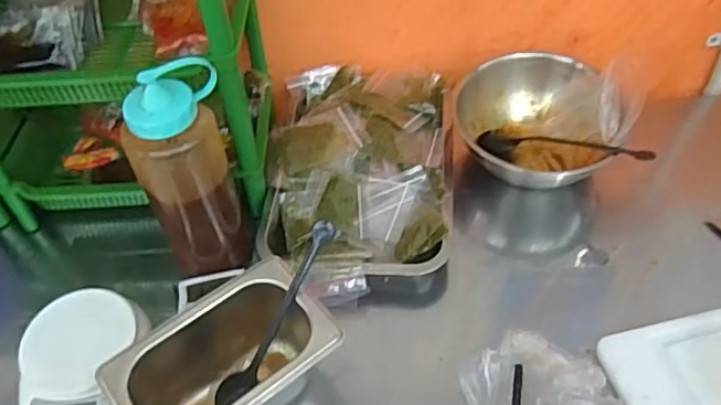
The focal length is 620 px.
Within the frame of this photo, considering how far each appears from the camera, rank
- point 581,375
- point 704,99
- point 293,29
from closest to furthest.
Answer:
1. point 581,375
2. point 293,29
3. point 704,99

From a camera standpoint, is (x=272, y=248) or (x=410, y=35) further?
(x=410, y=35)

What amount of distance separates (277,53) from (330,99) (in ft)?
0.30

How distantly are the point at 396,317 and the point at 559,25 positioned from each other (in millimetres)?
436

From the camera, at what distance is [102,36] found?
700mm

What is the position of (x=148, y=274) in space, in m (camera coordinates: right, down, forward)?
(-0.235, 0.079, 0.690)

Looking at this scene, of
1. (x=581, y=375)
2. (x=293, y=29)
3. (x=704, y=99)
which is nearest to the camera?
(x=581, y=375)

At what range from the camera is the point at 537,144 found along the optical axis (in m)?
0.76

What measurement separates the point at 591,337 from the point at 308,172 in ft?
1.12

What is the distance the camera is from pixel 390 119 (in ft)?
2.45

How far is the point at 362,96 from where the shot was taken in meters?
0.77

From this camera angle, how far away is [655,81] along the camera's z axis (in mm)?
857

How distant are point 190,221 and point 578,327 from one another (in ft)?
1.29

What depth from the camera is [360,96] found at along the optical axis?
2.515ft

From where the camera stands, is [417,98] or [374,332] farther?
[417,98]

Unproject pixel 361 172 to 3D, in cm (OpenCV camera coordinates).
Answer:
(0.1, -3.4, 71.0)

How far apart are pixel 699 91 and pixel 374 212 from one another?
0.52 m

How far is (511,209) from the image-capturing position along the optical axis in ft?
2.57

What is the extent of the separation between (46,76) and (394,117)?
38.5 cm

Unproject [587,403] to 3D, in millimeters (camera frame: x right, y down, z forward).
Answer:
(186, 164, 515)

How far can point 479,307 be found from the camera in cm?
64.4

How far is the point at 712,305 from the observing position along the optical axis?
0.59 metres

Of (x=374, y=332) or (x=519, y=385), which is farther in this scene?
(x=374, y=332)
